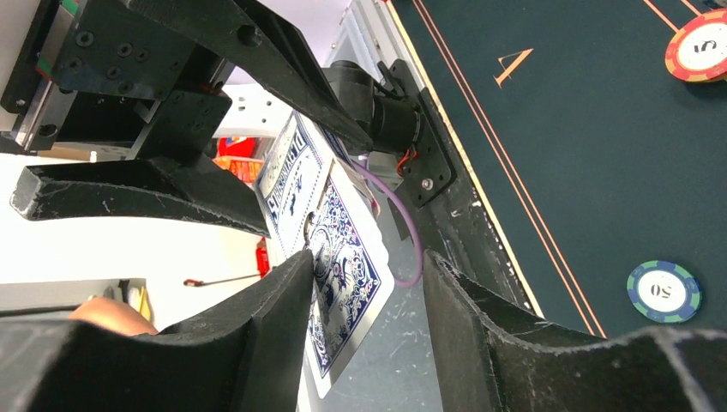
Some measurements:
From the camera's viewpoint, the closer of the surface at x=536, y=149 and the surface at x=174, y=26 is the surface at x=174, y=26.
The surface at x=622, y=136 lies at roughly 27.6 centimeters from the camera.
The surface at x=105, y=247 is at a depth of 218.5 centimeters.
